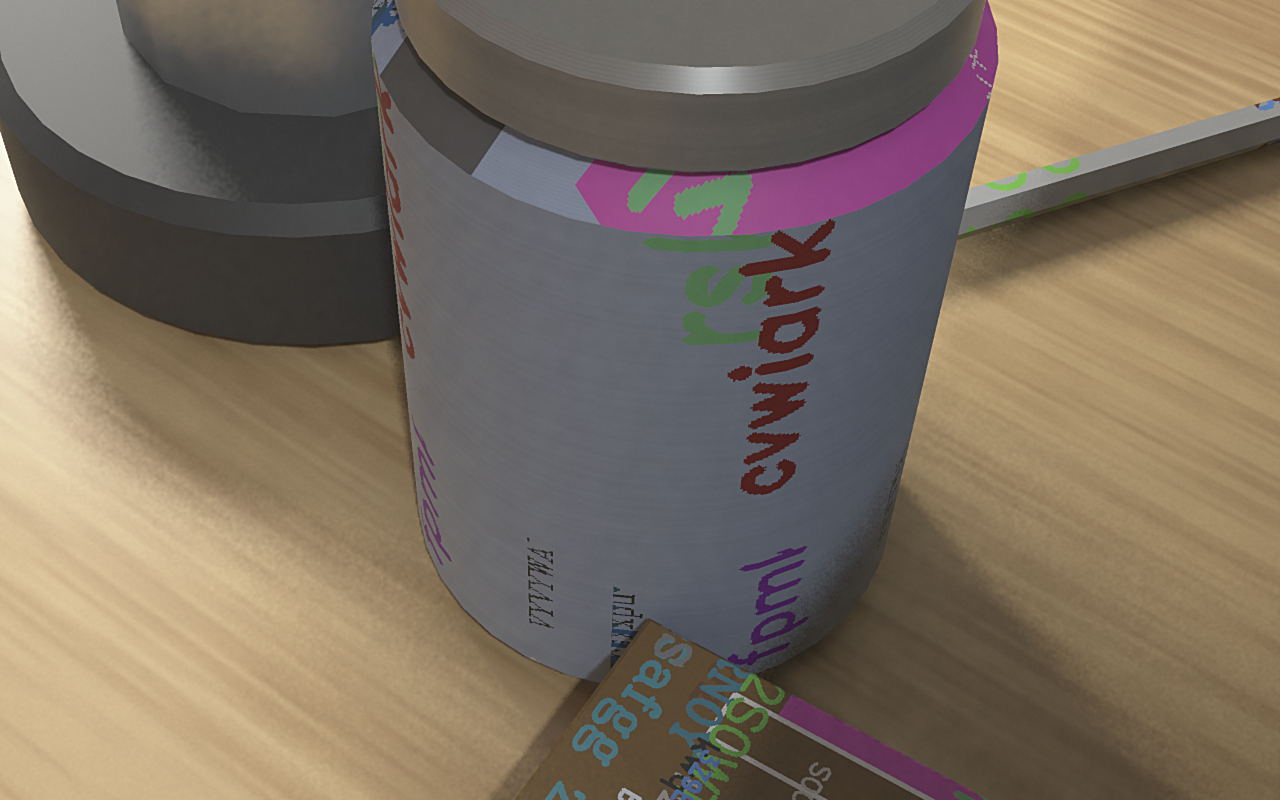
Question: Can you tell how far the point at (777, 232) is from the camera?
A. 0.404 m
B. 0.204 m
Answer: B.

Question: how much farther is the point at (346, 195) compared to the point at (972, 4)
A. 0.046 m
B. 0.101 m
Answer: B.

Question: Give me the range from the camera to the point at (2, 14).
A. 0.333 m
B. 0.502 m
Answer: A.

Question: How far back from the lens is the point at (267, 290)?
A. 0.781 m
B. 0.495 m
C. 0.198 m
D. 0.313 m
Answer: D.

